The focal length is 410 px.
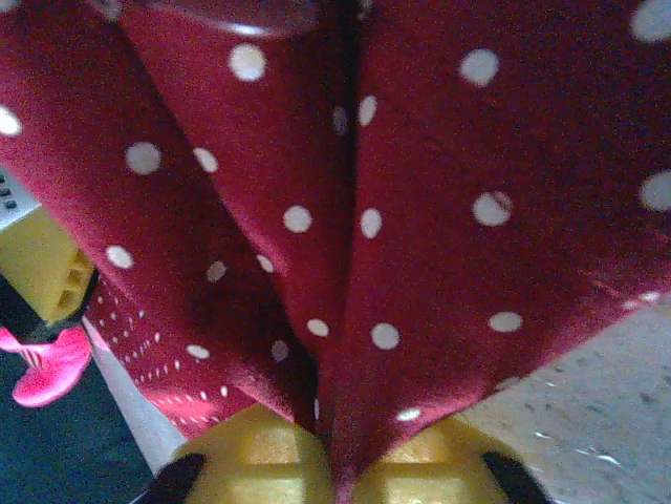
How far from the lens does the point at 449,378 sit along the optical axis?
0.204 ft

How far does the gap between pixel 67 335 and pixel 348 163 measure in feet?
1.648

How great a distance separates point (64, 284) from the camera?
0.200 meters

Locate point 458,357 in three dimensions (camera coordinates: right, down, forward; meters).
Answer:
(0.018, 0.015, 0.060)

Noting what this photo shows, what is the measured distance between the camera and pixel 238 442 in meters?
0.067

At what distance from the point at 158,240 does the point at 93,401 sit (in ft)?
2.195

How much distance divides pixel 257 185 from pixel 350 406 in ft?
0.127

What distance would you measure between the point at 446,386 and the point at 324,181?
0.037m

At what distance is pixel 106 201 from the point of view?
2.37 inches

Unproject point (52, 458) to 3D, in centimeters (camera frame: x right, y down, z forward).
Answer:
(-39.3, 27.9, 56.2)

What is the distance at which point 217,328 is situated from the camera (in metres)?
0.074

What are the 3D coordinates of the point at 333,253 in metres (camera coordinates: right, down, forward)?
(-0.001, 0.000, 0.067)

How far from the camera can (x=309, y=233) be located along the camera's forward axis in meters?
0.065

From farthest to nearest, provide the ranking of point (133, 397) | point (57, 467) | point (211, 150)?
1. point (57, 467)
2. point (133, 397)
3. point (211, 150)

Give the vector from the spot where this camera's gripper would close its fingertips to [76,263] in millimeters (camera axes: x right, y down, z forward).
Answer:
(-132, -31, 111)

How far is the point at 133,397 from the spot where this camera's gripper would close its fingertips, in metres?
0.387

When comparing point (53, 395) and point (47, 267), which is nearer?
point (47, 267)

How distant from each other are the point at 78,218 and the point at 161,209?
0.012 meters

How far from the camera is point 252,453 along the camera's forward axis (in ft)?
0.223

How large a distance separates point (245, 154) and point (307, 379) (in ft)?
0.146

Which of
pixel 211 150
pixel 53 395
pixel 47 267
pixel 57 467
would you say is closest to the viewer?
pixel 211 150

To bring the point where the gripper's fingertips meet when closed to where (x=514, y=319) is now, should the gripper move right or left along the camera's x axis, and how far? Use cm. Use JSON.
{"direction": "right", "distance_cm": 2.3}

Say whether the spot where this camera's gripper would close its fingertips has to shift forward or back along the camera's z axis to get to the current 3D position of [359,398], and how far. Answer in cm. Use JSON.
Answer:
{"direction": "back", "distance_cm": 2.7}

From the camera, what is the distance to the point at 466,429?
6.9 cm

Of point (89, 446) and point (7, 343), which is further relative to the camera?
point (89, 446)

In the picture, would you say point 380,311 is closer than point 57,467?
Yes

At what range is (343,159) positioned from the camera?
6.2 cm
